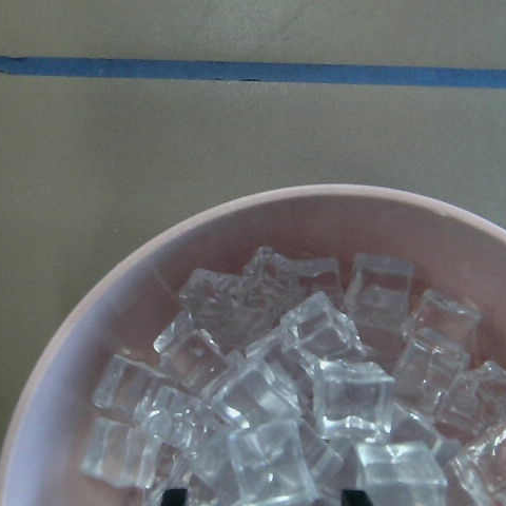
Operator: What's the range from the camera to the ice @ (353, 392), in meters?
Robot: Looks like 0.175 m.
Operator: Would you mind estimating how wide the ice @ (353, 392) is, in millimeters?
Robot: 27 mm or so.
